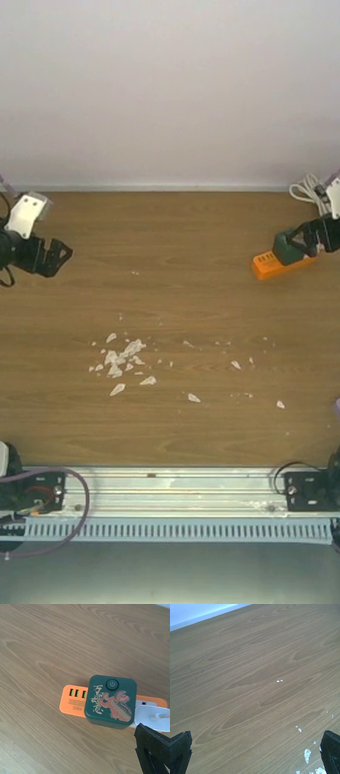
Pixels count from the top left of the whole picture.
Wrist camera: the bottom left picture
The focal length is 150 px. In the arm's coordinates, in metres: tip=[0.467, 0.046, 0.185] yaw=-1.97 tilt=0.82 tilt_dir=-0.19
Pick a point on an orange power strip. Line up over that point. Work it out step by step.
Orange power strip: at (74, 700)
Going straight down, the gripper lands at: (88, 735)
Gap right in the picture ≈ -0.016 m
Gap up in the picture ≈ 0.054 m
Picture right, in the arm's axes = (cos(yaw), sin(yaw)) = (cos(-1.97), sin(-1.97)) = (-0.389, -0.921)
Picture up, in the arm's axes = (-sin(yaw), cos(yaw)) = (0.921, -0.389)
Move = gap right × picture right + gap up × picture up = -0.016 × (-0.389, -0.921) + 0.054 × (0.921, -0.389) = (0.056, -0.006) m
Goal = tip + move = (0.467, 0.046) + (0.056, -0.006) = (0.523, 0.040) m
Length of the move = √(0.056² + (-0.006)²) = 0.056 m
Already lined up (within 0.02 m)? 0.056 ≥ 0.02, so no
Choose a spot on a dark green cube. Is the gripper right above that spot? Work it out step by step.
Dark green cube: at (110, 701)
Going straight down, the gripper lands at: (88, 735)
Gap right in the picture ≈ 0.036 m
Gap up in the picture ≈ 0.037 m
Picture right, in the arm's axes = (cos(yaw), sin(yaw)) = (cos(-1.97), sin(-1.97)) = (-0.389, -0.921)
Picture up, in the arm's axes = (-sin(yaw), cos(yaw)) = (0.921, -0.389)
Move = gap right × picture right + gap up × picture up = 0.036 × (-0.389, -0.921) + 0.037 × (0.921, -0.389) = (0.020, -0.048) m
Goal = tip + move = (0.467, 0.046) + (0.020, -0.048) = (0.487, -0.002) m
Length of the move = √(0.020² + (-0.048)²) = 0.052 m
Lined up (within 0.02 m)? 0.052 ≥ 0.02, so no
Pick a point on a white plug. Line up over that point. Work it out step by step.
White plug: at (154, 719)
Going straight down, the gripper lands at: (88, 735)
Gap right in the picture ≈ 0.083 m
Gap up in the picture ≈ 0.017 m
Picture right, in the arm's axes = (cos(yaw), sin(yaw)) = (cos(-1.97), sin(-1.97)) = (-0.389, -0.921)
Picture up, in the arm's axes = (-sin(yaw), cos(yaw)) = (0.921, -0.389)
Move = gap right × picture right + gap up × picture up = 0.083 × (-0.389, -0.921) + 0.017 × (0.921, -0.389) = (-0.017, -0.083) m
Goal = tip + move = (0.467, 0.046) + (-0.017, -0.083) = (0.450, -0.037) m
Length of the move = √((-0.017)² + (-0.083)²) = 0.085 m
Already lined up (within 0.02 m)? 0.085 ≥ 0.02, so no
